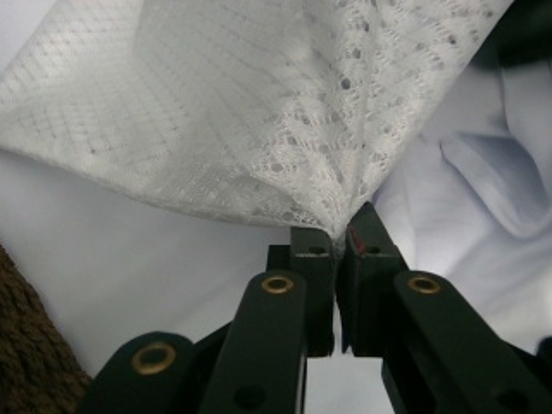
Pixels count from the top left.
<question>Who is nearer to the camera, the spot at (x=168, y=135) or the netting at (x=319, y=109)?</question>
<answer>The netting at (x=319, y=109)</answer>
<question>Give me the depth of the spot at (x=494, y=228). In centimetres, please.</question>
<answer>Roughly 18.9 cm</answer>
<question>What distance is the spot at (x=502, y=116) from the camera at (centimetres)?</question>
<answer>Roughly 18.3 cm</answer>
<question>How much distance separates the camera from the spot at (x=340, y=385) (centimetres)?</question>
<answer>Roughly 17.4 cm</answer>
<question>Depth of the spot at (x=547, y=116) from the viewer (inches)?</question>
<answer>Roughly 6.7 in</answer>
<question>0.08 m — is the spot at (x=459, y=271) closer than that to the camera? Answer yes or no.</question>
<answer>No</answer>
